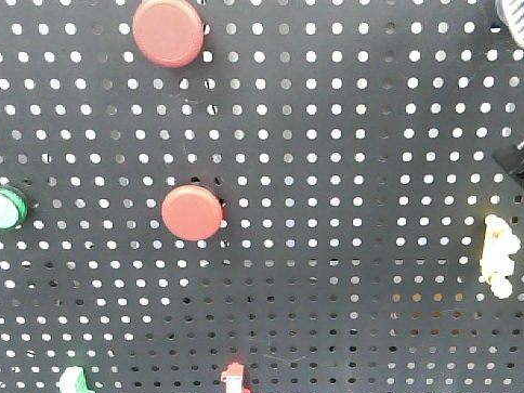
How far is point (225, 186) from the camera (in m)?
0.36
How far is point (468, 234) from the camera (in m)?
0.38
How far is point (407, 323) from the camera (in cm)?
41.2
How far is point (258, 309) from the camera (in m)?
0.41
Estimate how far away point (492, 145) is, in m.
0.35
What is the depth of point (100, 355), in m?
0.42
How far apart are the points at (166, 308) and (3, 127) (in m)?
0.16
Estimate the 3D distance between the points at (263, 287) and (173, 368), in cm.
10.5
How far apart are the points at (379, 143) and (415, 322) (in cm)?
14.4
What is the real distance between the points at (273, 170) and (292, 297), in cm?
10.0
